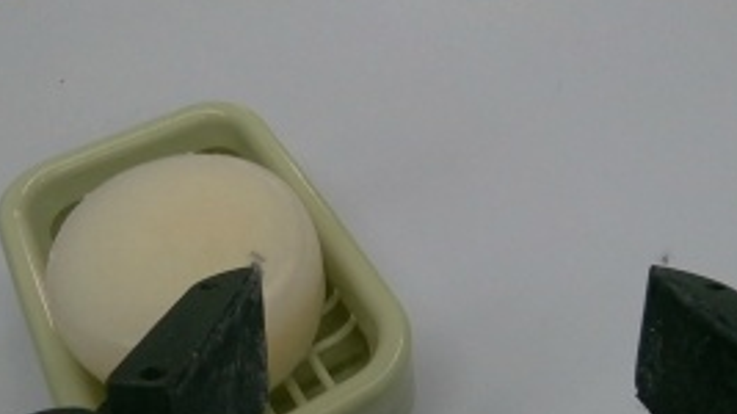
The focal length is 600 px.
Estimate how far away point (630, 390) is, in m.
0.18
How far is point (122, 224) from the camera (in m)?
0.15
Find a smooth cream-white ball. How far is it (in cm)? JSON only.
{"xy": [197, 213], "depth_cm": 15.3}
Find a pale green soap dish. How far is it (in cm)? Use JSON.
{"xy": [338, 404], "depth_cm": 14.3}
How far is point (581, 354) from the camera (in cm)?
18.6
